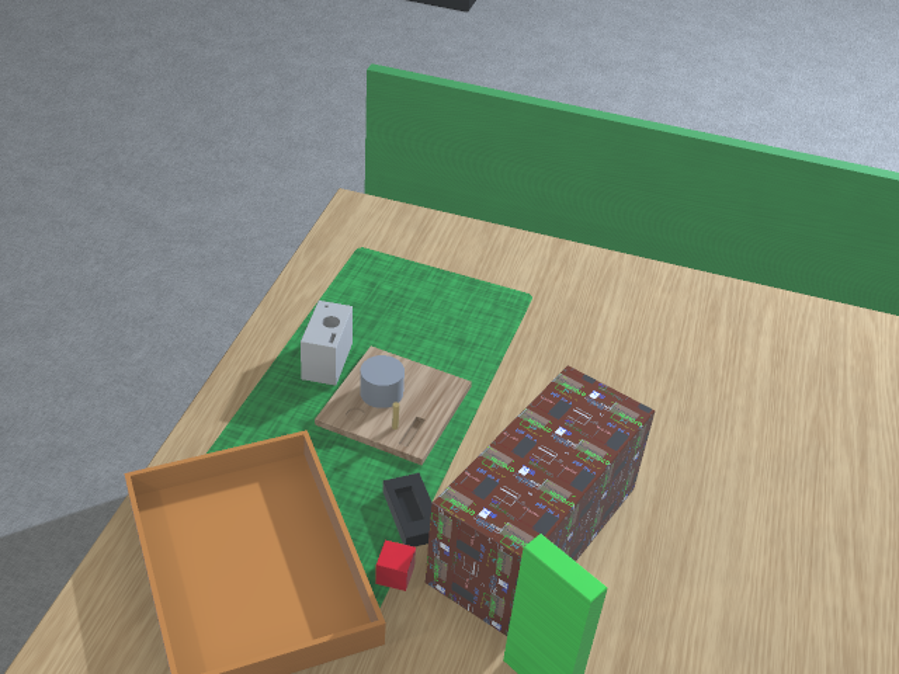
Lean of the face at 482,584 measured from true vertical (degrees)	0
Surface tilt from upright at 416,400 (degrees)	90
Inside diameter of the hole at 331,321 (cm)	2.0
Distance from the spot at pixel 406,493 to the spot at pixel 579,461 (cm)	19.4
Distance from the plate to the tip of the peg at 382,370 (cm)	3.4
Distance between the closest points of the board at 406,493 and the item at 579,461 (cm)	1.7
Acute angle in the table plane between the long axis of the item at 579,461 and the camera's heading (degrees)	33
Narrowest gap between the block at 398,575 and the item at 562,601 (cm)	11.2
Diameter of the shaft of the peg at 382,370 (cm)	4.8
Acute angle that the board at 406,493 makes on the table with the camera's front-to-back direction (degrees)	23
